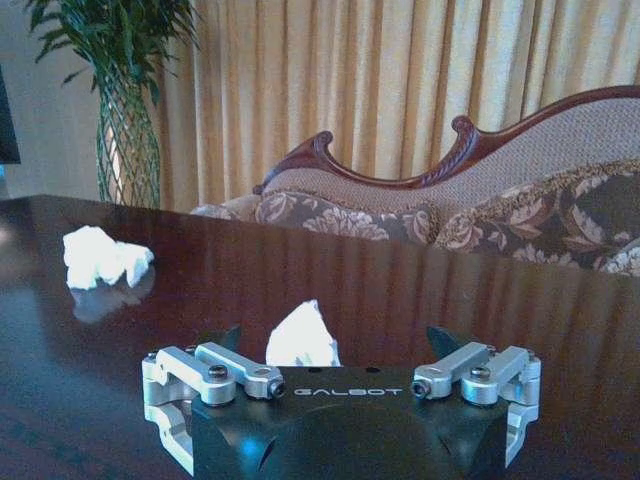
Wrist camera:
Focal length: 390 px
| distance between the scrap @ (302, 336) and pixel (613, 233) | 1.2 m |
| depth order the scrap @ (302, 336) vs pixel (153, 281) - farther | pixel (153, 281) |
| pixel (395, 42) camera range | 2.0 m |
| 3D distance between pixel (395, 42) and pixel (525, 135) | 0.9 m |
